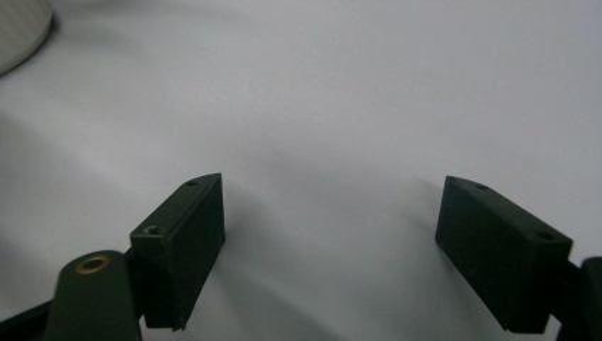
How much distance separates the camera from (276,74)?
0.141 m

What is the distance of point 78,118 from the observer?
127 millimetres

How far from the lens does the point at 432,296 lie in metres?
0.094

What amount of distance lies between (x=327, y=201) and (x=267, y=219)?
0.022 m

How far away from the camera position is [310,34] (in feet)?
0.510

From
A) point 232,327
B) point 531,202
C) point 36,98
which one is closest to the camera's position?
point 232,327

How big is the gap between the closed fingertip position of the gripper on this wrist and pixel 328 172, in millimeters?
7

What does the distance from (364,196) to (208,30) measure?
4.56 inches

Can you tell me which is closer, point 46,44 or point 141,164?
point 141,164

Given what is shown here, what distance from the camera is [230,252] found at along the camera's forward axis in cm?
10.0

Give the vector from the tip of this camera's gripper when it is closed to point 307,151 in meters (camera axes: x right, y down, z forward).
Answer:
(-0.006, -0.014, 0.008)

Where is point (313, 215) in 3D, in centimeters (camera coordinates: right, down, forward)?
(0.4, 1.5, 10.7)

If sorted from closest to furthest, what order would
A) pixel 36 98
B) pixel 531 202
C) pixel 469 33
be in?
pixel 531 202, pixel 36 98, pixel 469 33

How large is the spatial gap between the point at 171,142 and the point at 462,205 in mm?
104

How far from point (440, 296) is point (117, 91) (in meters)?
0.149

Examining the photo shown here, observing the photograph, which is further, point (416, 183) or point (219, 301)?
point (416, 183)

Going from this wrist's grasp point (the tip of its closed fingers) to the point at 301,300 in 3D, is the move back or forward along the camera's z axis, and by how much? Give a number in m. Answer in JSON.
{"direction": "back", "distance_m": 0.019}

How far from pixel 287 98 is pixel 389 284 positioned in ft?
0.275

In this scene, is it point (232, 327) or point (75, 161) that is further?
point (75, 161)

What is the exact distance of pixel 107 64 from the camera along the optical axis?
0.143 meters

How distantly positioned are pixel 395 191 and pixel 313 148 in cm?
3.5

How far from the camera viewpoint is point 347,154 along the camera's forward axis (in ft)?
0.394

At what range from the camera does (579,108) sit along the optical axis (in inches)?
5.24

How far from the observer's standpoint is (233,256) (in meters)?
0.100

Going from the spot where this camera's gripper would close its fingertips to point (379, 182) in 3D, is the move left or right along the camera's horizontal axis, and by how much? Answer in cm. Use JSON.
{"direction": "right", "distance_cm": 2.0}

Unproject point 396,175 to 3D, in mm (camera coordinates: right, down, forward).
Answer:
(36, 2, 115)

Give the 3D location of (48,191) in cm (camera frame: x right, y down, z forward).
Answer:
(-9.1, 0.7, 11.0)
